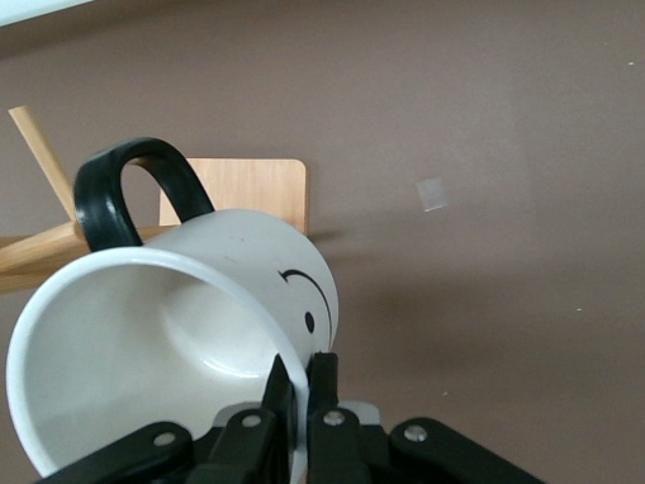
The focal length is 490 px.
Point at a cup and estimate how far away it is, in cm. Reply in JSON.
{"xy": [169, 330], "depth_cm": 21.7}
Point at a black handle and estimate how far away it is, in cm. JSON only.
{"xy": [100, 207], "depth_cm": 14.8}
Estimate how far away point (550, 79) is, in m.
0.461
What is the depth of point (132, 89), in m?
0.544
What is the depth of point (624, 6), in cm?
45.0
